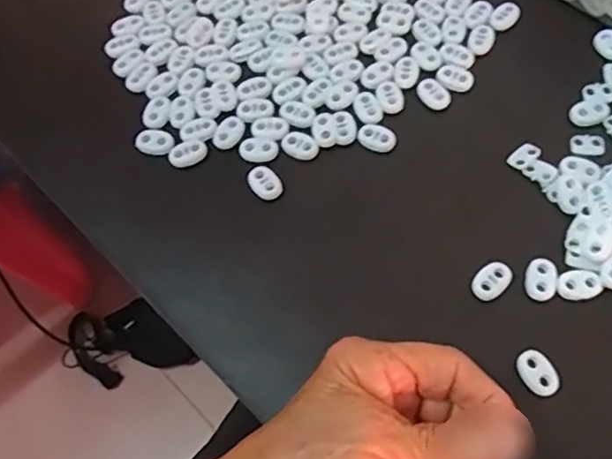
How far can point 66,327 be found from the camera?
3.803ft

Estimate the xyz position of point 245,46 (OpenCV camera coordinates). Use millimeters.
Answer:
(-39, -120, 394)

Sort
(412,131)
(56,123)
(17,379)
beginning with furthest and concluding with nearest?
1. (17,379)
2. (56,123)
3. (412,131)

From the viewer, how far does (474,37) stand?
1.247 ft

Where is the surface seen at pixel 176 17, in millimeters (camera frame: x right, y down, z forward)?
(-87, -144, 412)

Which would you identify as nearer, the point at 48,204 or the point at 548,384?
the point at 548,384

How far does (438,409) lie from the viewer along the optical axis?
25.6cm

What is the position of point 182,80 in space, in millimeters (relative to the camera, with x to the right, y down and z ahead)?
(-79, -95, 389)

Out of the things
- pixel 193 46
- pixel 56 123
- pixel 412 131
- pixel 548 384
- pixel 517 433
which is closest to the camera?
pixel 517 433

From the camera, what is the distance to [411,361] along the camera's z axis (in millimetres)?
243

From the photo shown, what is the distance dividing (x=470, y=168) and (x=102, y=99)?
0.370m

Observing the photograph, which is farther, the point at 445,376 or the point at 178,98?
the point at 178,98

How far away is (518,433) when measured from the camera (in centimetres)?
23.6

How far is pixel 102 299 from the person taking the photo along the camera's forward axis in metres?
1.150

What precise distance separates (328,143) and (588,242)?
6.13 inches

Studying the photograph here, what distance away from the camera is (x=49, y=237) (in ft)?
3.492

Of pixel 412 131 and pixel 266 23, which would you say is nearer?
pixel 412 131

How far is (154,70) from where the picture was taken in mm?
396

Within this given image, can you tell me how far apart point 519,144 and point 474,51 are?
0.239 ft

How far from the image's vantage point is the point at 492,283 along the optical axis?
0.308 m

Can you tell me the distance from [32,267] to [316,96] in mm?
876

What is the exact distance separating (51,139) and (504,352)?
1.449 feet

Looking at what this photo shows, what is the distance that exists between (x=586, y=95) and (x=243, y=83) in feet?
0.695
